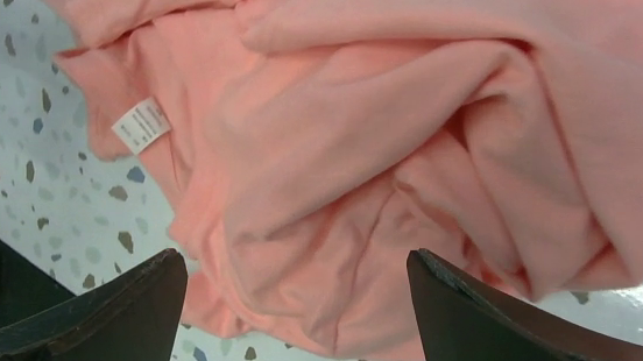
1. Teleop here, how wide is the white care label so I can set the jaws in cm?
Approx. 3.3 cm
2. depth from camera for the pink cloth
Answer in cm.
Approx. 16.3 cm
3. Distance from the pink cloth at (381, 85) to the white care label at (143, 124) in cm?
Approx. 18.7 cm
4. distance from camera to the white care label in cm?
Approx. 29.7 cm
